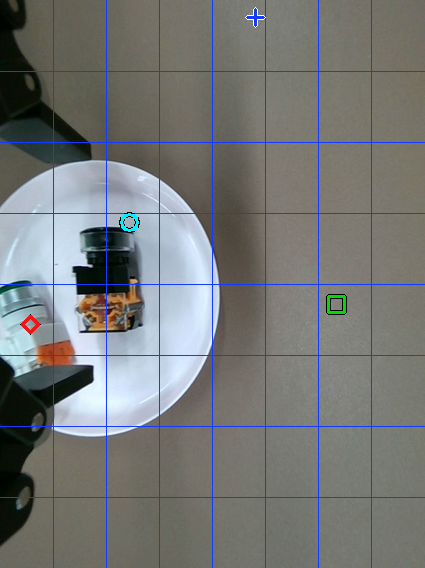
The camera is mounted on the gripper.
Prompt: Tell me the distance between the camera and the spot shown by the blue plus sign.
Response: About 23.1 centimetres.

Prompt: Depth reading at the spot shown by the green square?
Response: 21.6 centimetres or so.

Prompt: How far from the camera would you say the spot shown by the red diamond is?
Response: Estimated at 22.8 centimetres.

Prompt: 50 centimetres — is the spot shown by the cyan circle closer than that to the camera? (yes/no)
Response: yes

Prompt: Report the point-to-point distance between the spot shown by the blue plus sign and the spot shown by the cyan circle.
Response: 16.3 centimetres

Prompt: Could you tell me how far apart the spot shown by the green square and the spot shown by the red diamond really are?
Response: It's about 20.1 centimetres.

